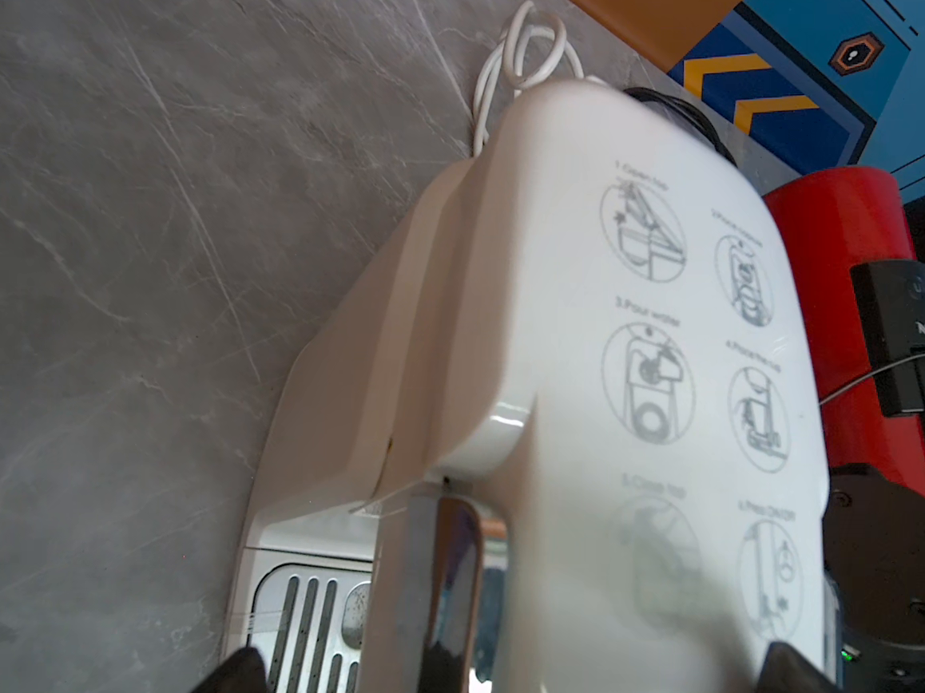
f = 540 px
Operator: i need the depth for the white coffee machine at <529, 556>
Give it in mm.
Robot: around 86 mm
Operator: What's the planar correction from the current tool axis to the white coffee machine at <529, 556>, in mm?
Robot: right: 2 mm, then up: 24 mm
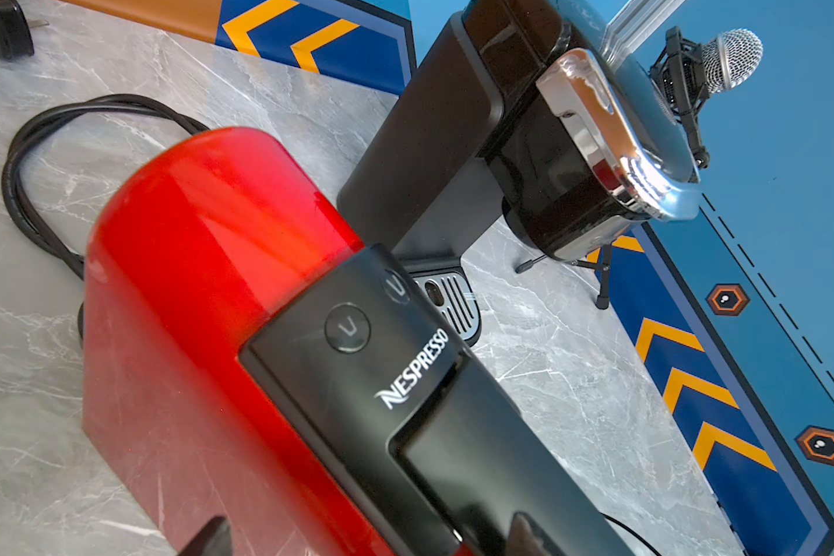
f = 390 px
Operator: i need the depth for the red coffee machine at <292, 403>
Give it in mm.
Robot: around 98 mm
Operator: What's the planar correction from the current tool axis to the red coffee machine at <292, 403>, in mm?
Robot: left: 20 mm, then up: 25 mm
